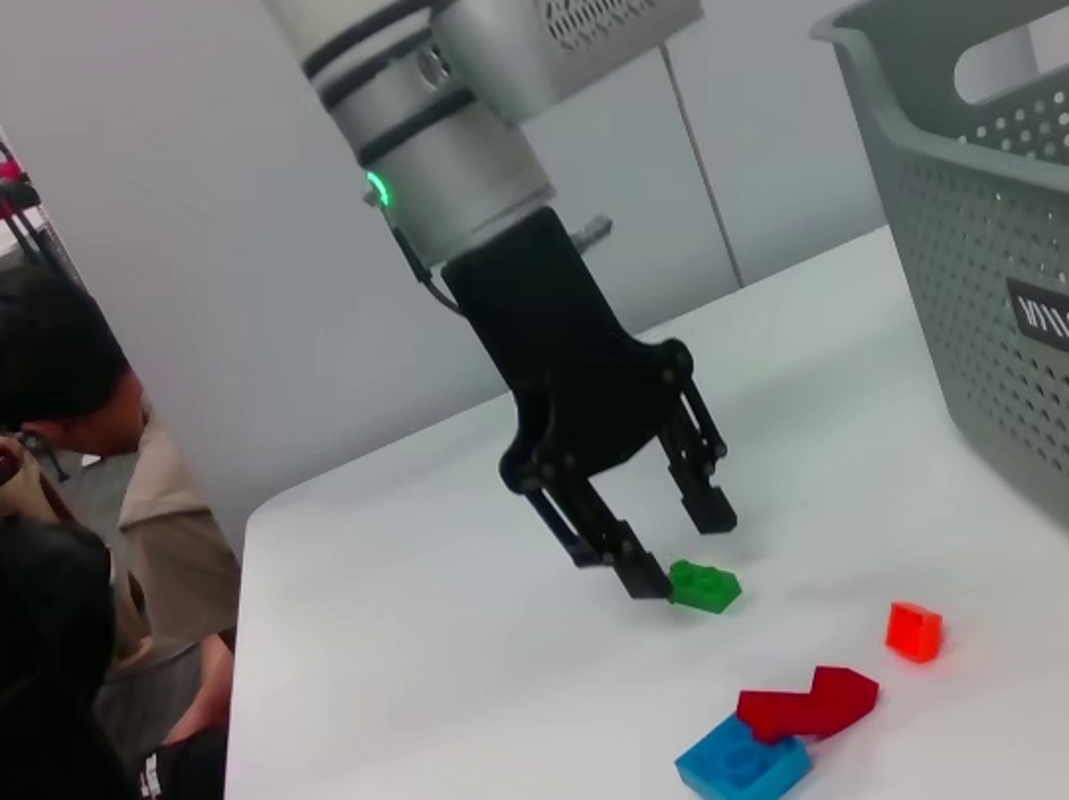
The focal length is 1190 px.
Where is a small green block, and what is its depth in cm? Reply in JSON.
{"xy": [704, 587], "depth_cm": 50.1}
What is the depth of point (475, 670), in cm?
52.0
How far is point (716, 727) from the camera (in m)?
0.433
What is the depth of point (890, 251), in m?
0.800
